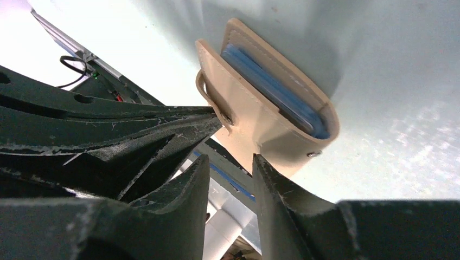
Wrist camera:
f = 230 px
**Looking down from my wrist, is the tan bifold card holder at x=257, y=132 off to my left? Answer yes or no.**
no

